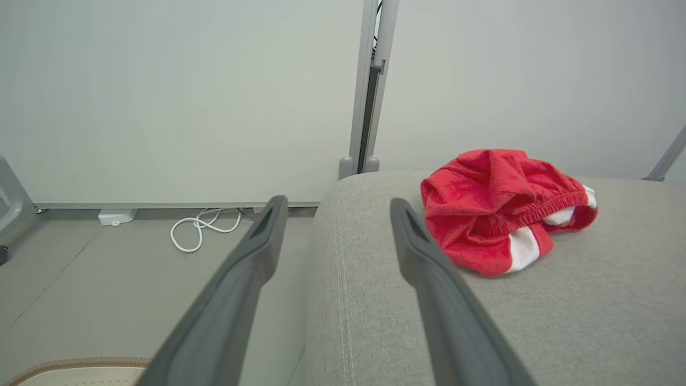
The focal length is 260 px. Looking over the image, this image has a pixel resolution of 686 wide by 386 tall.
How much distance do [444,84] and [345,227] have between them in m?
0.502

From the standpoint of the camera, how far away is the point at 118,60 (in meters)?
0.554

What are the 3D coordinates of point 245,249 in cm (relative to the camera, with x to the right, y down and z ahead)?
(-2.9, 1.7, 7.9)

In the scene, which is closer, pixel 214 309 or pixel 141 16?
pixel 214 309

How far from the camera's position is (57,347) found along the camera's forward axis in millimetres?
485

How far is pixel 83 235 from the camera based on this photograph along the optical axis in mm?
742

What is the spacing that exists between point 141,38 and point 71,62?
17.5cm

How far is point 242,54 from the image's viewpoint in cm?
57.7

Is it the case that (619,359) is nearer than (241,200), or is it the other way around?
(619,359)

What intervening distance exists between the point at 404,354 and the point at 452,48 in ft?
2.108

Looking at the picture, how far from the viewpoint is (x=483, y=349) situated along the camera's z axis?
0.053 metres

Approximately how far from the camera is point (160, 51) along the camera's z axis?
0.555 m

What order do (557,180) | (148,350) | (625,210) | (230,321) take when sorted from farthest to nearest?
(148,350)
(625,210)
(557,180)
(230,321)

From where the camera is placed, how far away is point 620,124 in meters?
0.723

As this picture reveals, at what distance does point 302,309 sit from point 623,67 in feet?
3.330

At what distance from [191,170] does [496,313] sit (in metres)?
0.761

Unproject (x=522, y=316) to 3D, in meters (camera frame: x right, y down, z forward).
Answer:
(0.157, 0.109, 0.220)

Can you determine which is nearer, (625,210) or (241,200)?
(625,210)

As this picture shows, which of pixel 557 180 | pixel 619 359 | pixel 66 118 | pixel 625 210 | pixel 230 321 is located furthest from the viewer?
pixel 66 118

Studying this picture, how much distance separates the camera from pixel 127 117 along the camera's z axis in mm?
623

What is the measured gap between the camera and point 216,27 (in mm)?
543

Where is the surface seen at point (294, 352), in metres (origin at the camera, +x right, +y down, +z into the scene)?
(-0.094, 0.329, 0.528)

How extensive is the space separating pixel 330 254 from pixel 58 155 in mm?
821
